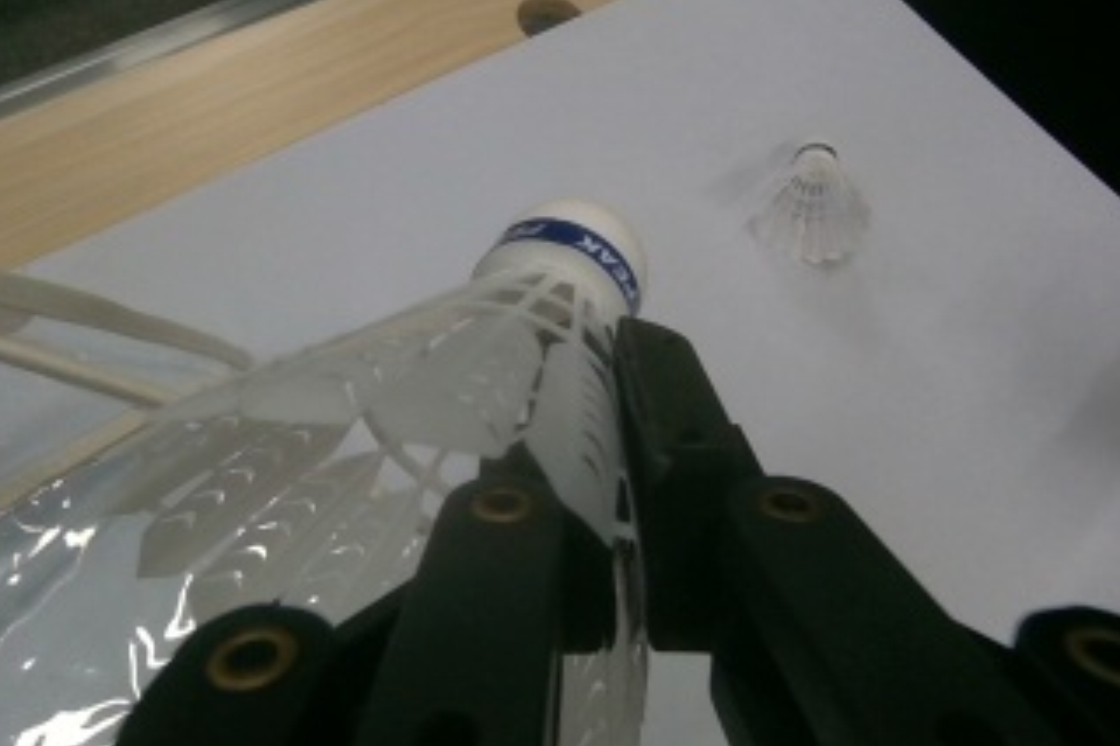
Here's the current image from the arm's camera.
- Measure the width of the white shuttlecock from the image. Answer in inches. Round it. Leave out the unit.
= 2
